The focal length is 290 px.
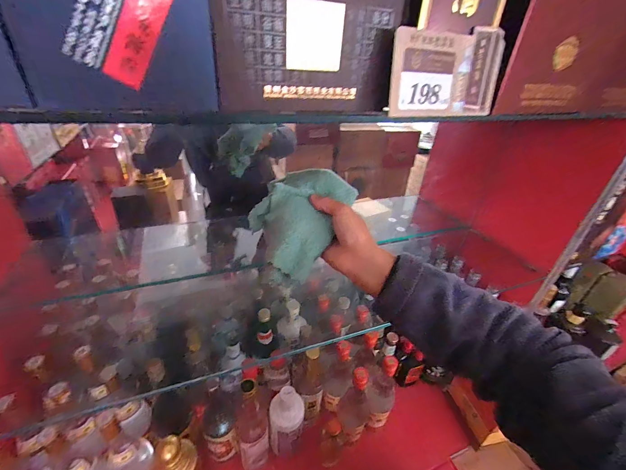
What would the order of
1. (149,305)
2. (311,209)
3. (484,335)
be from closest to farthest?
(484,335) → (311,209) → (149,305)

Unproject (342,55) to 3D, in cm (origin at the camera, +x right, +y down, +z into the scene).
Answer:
(2.9, -17.7, 28.1)

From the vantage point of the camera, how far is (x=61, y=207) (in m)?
1.229

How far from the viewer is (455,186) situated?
100.6cm

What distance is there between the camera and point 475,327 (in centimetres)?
29.1

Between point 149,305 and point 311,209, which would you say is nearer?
point 311,209

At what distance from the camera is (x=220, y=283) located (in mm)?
838

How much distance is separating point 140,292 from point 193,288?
13.3 centimetres

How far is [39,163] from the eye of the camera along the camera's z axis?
1105 mm

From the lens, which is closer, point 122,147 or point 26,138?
point 26,138

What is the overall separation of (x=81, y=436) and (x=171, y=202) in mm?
1188

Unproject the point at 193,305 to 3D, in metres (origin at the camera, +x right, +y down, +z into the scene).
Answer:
(-0.345, 0.202, 0.820)

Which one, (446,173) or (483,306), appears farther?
(446,173)

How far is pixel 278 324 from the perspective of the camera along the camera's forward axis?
766 mm

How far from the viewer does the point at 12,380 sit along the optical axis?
53.5 centimetres

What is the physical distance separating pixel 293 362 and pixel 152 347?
15.00 inches

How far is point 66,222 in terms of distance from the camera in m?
1.238

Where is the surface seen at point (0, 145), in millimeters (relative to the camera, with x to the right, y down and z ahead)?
(-997, -286, 910)

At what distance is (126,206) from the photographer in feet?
4.555

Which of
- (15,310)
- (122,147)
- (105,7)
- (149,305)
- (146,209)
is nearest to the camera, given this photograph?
(105,7)

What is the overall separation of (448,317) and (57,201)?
1.559 metres

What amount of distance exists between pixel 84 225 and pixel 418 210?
1.492 meters

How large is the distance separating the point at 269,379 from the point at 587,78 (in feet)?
3.109
